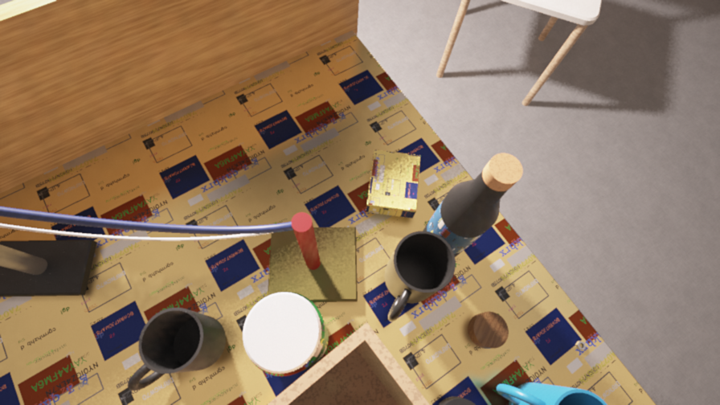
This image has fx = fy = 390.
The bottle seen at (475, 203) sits 39.0 cm from the camera.
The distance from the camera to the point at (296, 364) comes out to 35.1 cm.
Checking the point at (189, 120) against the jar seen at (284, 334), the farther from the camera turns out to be the point at (189, 120).
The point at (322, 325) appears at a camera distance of 38.2 cm.
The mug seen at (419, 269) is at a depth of 53.7 cm.
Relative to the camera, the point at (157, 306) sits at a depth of 50.7 cm.
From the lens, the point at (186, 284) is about 51.9 cm away.
